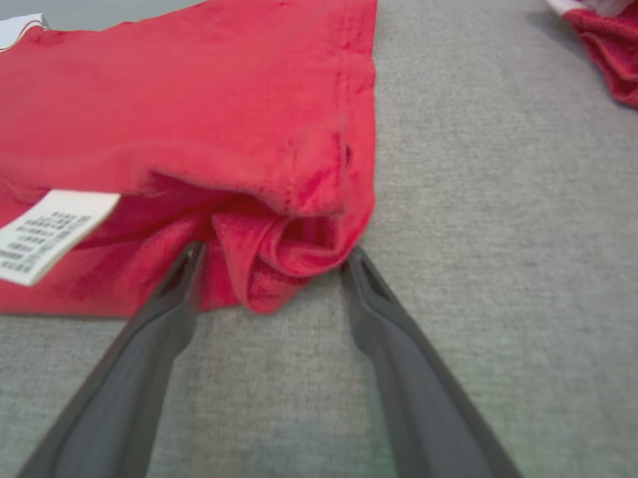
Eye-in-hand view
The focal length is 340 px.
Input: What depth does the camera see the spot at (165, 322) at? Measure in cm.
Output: 7.3 cm
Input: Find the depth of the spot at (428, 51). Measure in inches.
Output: 6.9 in
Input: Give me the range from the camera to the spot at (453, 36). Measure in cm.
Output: 18.2 cm
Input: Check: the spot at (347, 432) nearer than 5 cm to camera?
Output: no
